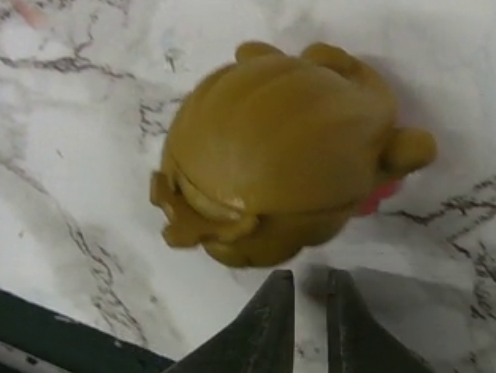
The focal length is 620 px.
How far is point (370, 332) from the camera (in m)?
0.103
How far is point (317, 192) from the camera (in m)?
0.098
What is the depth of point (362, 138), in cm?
10.6
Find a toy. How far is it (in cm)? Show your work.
Location: (286, 146)
Opposite edges: (206, 80), (337, 232)
Size in the image = sqrt((337 - 206)**2 + (232 - 80)**2) = 201 px
Real size ~ 3.4 cm
Distance from the camera = focal length * real size / size in the image = 620 * 3.4 / 201 = 10.5 cm
